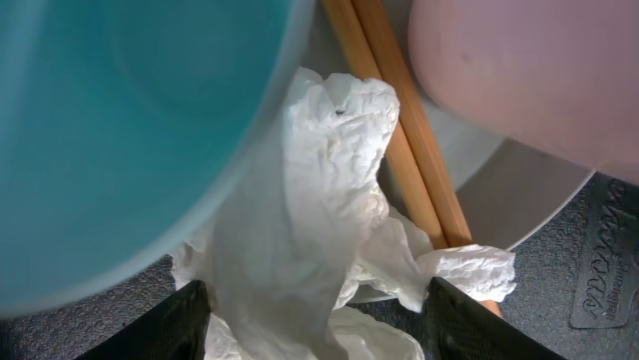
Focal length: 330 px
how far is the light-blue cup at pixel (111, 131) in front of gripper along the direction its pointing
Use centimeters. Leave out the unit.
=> 3.7
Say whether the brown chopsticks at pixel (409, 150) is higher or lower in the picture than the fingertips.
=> higher
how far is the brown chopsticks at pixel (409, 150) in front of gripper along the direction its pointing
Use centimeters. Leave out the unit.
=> 2.4
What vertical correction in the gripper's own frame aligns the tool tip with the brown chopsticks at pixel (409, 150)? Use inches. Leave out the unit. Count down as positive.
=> -1.4
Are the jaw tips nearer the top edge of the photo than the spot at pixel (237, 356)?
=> yes
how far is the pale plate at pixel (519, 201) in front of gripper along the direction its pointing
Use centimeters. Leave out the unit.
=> 3.1
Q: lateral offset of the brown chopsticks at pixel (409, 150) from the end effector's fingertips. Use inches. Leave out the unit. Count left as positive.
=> -1.1
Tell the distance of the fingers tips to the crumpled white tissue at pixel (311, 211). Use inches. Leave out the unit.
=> 1.0
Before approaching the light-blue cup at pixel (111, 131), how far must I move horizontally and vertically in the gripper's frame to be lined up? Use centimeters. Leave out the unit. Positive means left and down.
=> [7.1, -3.8]
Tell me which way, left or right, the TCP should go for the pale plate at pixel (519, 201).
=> right
